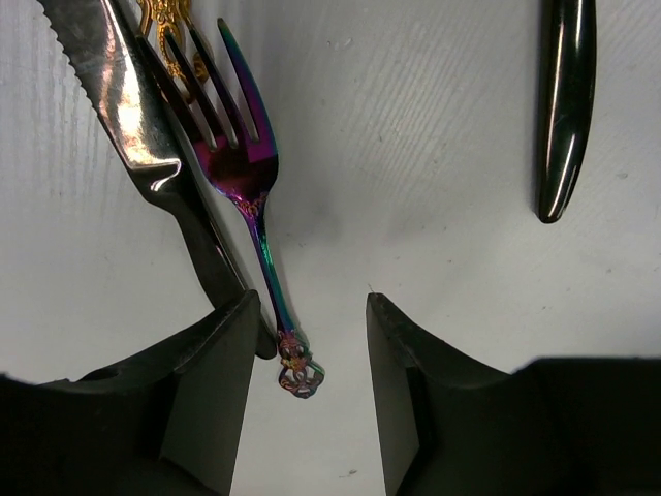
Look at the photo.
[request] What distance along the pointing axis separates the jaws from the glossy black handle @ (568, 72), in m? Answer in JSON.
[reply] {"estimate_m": 0.045}
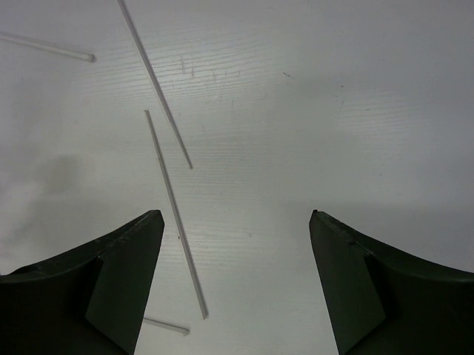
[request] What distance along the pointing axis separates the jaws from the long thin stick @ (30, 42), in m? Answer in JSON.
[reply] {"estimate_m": 0.236}
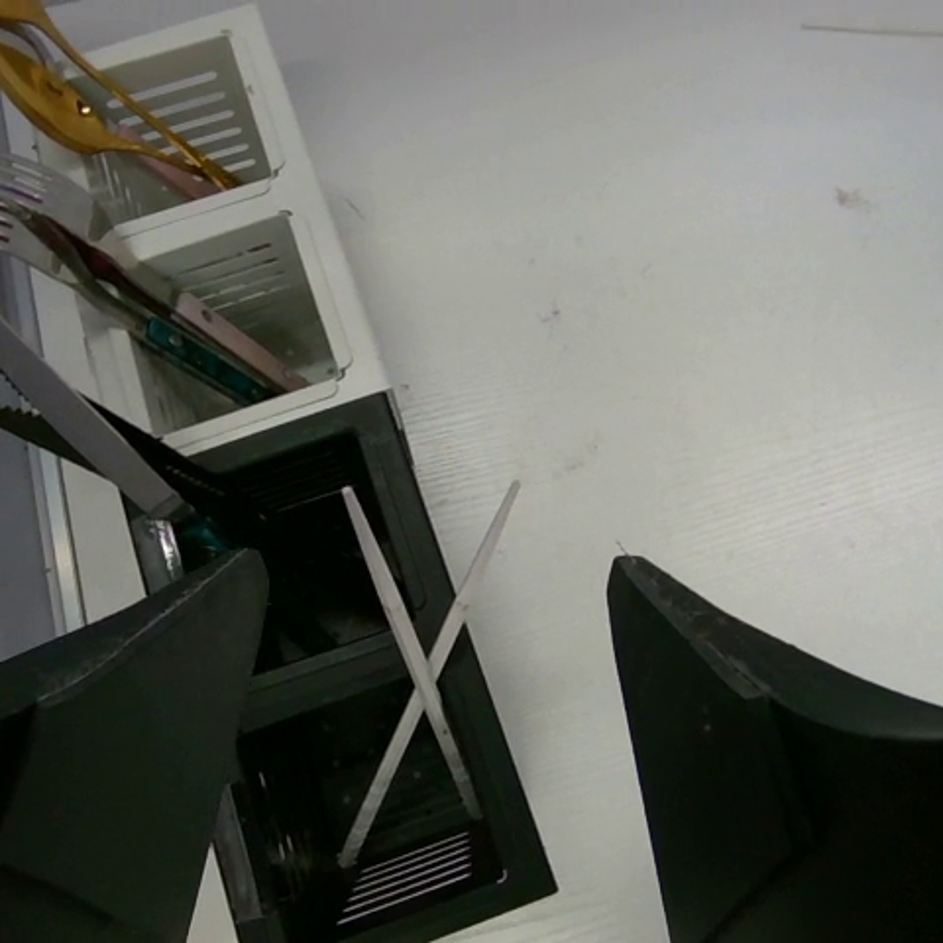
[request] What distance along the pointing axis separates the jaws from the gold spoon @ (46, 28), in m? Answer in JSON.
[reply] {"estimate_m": 0.250}
